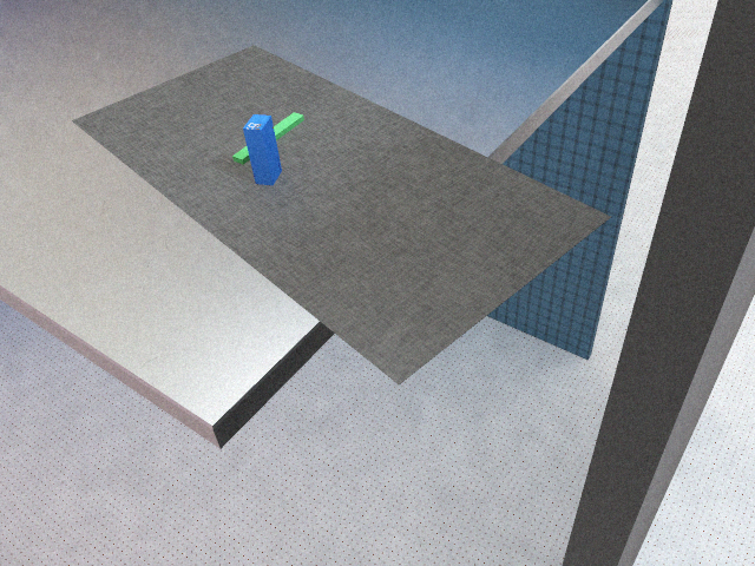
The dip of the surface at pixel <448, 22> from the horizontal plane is 0°.
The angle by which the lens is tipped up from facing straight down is 47°.
